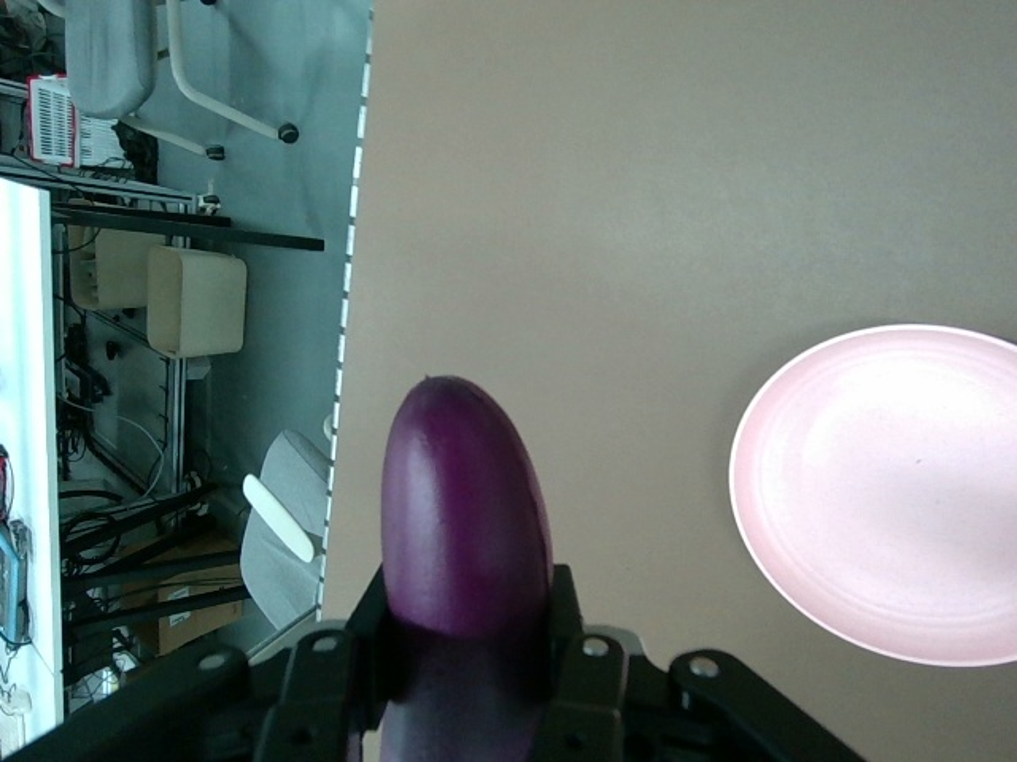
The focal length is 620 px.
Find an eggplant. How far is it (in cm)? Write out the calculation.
Pixel: (467, 564)
Edge pixels: (383, 569), (552, 569)
Size in pixels = 552 − 383 = 169 px
Real size ≈ 3.6 cm
Depth = focal length × real size / size in pixels = 620 × 3.6 / 169 = 13.2 cm
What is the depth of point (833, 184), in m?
0.381
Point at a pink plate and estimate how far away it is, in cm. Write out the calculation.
Pixel: (874, 456)
Edge pixels: (873, 329), (873, 650)
Size in pixels = 650 − 329 = 321 px
Real size ≈ 19.4 cm
Depth = focal length × real size / size in pixels = 620 × 19.4 / 321 = 37.5 cm
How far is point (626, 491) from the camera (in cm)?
49.0
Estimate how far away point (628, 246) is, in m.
0.467
